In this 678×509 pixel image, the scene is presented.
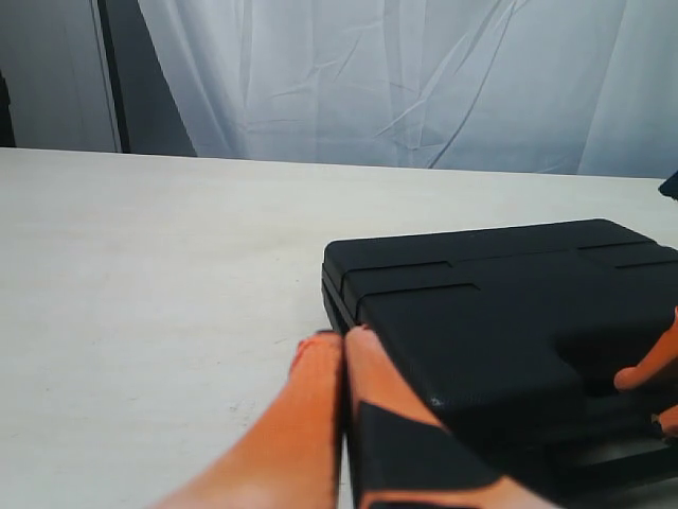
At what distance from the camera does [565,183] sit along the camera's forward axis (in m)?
0.674

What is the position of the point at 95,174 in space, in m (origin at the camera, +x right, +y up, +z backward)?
(-0.283, 0.066, -0.616)

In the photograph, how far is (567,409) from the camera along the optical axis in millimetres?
233

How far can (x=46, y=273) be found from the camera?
44.7 centimetres

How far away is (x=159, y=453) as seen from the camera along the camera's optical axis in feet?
0.998

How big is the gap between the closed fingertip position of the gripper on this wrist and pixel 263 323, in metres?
0.293

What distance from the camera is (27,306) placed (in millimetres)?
409

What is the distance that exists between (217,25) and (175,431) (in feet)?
1.690

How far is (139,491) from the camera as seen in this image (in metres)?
0.284

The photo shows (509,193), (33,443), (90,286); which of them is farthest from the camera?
(509,193)

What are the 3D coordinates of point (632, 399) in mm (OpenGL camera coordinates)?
(146, -84, -262)

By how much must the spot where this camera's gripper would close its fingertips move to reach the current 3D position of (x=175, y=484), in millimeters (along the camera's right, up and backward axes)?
(-91, -107, -169)

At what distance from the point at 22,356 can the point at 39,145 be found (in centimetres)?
50.8

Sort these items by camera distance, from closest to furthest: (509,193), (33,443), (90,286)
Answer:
(33,443) < (90,286) < (509,193)

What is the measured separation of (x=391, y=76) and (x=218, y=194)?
0.281 m

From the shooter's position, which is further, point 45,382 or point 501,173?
point 501,173

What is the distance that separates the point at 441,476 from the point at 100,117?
792mm

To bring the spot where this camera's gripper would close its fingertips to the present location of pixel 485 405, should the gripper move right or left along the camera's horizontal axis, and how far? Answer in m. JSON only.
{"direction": "right", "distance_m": 0.060}

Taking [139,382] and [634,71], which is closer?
[139,382]

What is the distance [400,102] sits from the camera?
2.323ft

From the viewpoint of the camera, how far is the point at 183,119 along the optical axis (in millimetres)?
731

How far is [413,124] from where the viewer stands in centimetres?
72.3

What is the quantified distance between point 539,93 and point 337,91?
270 mm

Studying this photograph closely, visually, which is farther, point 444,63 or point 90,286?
point 444,63

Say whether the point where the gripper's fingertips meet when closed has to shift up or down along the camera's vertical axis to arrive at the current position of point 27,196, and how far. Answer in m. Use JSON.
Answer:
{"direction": "up", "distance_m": 0.068}

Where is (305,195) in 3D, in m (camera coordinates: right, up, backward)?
(-0.038, 0.040, -0.604)

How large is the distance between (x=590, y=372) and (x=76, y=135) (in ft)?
2.417
